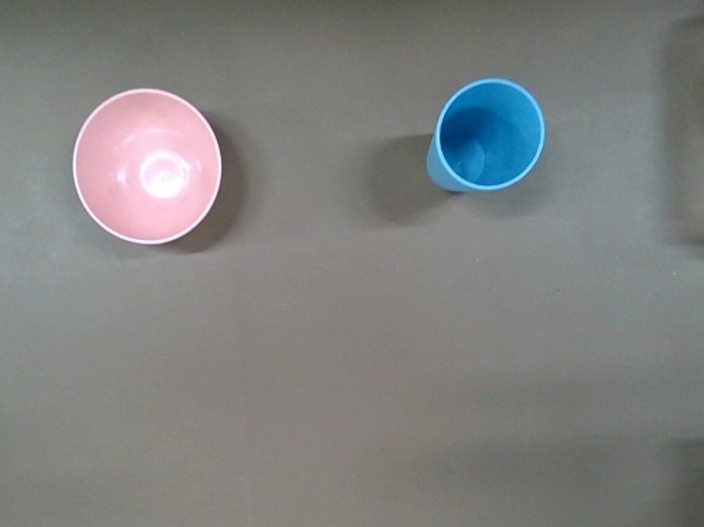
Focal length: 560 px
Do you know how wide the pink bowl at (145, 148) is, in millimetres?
That'd be about 135 mm.
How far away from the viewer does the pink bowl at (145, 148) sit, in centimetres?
It's roughly 54.1 cm from the lens.
